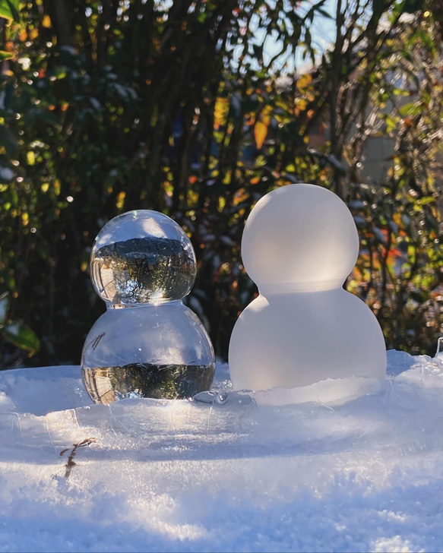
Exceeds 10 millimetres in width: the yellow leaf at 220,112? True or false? true
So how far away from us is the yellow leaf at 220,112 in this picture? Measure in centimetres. approx. 160.4 centimetres
